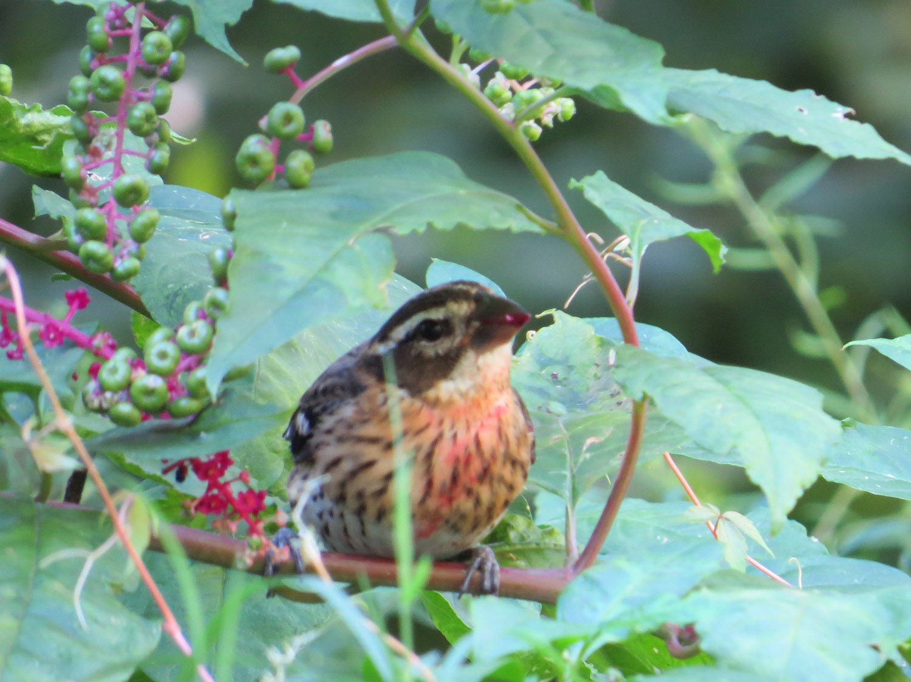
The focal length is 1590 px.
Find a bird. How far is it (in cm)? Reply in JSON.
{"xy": [433, 430], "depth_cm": 63.0}
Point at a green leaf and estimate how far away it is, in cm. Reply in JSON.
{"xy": [337, 245], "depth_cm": 45.4}
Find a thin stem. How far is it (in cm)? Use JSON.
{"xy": [342, 65], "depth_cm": 49.2}
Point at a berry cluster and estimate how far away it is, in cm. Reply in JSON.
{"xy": [283, 129], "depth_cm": 48.6}
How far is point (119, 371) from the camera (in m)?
0.475
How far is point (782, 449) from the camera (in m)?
0.451
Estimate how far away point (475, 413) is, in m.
0.639
